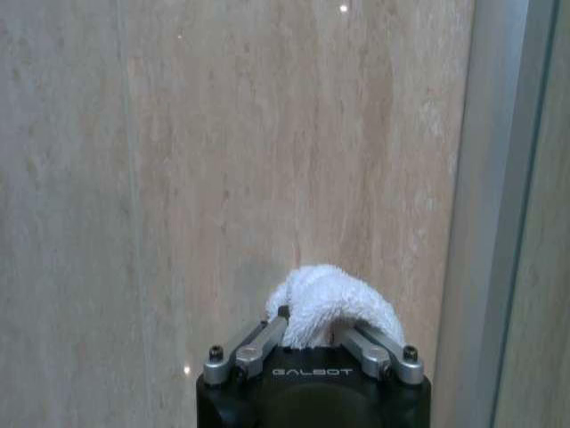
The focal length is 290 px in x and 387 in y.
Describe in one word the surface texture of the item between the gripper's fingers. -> Fluffy
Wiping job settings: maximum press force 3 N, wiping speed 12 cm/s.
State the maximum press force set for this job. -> 3 N
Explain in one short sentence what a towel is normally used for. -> A towel is normally used for drying or wiping things.
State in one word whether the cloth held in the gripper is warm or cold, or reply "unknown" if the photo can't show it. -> Unknown
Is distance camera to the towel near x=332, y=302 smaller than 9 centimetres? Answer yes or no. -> no
